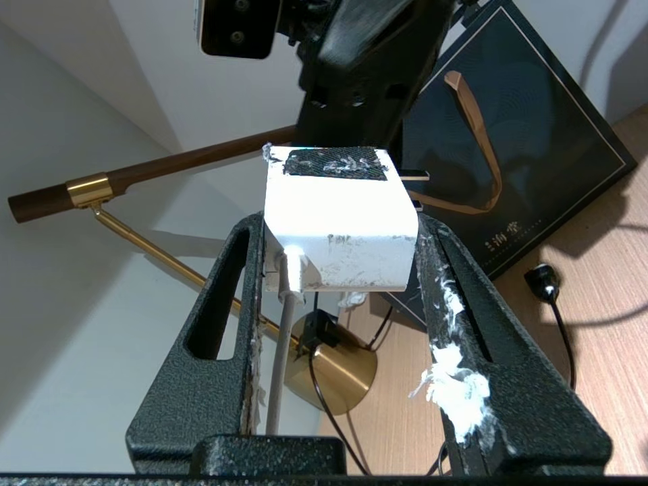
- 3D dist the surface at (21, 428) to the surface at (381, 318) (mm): 504
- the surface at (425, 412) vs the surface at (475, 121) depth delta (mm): 81
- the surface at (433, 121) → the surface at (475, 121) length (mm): 43
